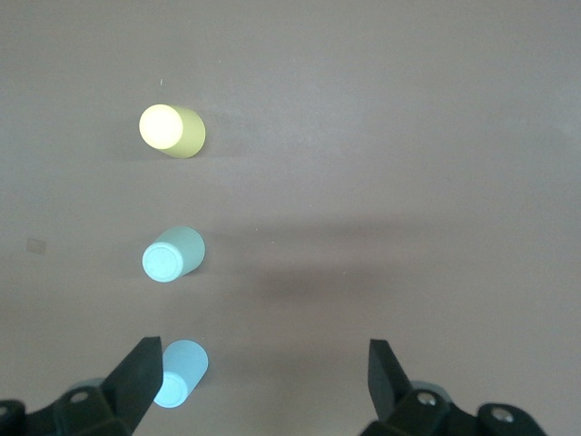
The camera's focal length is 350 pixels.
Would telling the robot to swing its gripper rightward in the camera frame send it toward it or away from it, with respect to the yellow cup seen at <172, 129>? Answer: away from it
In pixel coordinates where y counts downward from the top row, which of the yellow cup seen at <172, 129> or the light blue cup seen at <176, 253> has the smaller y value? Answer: the yellow cup
